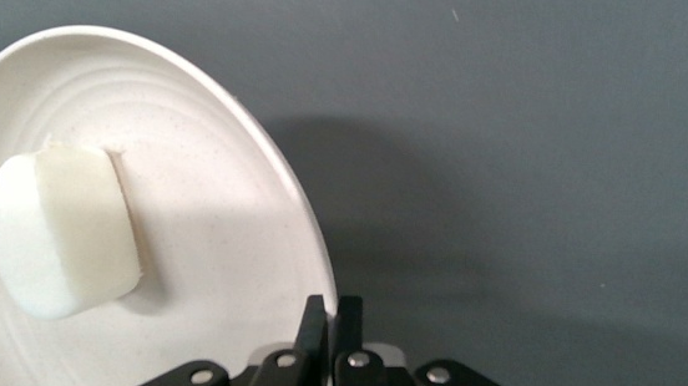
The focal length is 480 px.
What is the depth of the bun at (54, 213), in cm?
17.1
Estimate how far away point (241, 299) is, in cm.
18.9
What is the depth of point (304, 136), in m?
0.263
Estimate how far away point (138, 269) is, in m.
0.193
